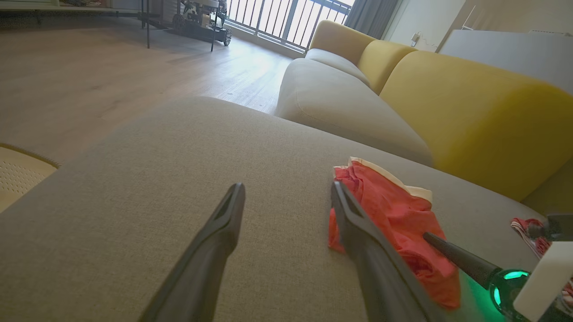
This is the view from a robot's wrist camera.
**Question:** Give me the depth of point (66, 46).
**Answer:** About 4.3 ft.

**Question:** Find the distance between point (331, 48) and the camera.
**Answer:** It's roughly 8.6 ft from the lens.

**Question:** Is point (471, 23) nearer the camera than point (262, 216) is? Yes or no?
**Answer:** no

**Question:** What is the depth value of point (194, 158)?
**Answer:** That's 0.9 ft.

**Question:** Is it more than 20 ft from the camera to point (390, 27)? Yes or no?
**Answer:** no

**Question:** Find the real distance, not the image one, between point (262, 216) and point (390, 27).
**Answer:** approx 12.1 ft

**Question:** Give me the depth of point (63, 150).
**Answer:** Roughly 2.3 ft from the viewpoint.

